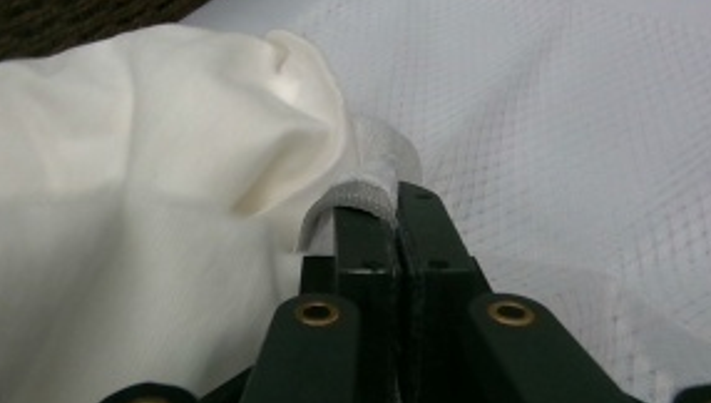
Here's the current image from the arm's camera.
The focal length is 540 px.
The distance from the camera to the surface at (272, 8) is three hundred thirty millimetres.
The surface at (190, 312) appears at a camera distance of one hundred two millimetres.
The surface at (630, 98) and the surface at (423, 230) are two hundred two millimetres apart.
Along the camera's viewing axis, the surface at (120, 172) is one hundred thirty-two millimetres out.
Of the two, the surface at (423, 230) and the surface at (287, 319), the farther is the surface at (423, 230).
